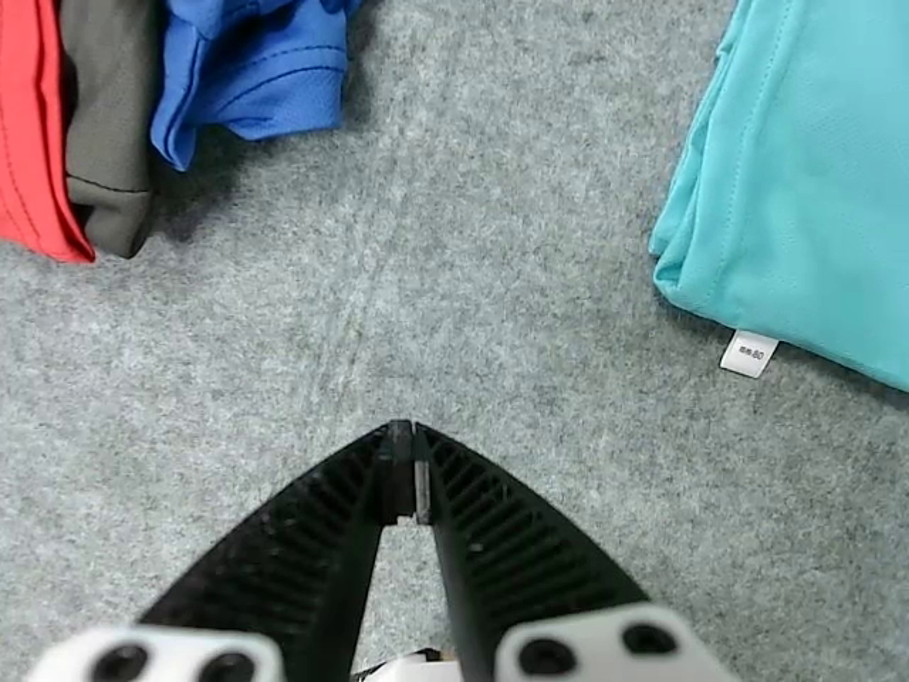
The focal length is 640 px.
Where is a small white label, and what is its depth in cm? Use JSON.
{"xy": [749, 351], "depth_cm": 21.7}
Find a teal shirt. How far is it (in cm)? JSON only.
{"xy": [781, 237], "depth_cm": 20.3}
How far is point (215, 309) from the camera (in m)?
0.227
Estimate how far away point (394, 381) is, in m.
0.226
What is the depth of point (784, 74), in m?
0.199
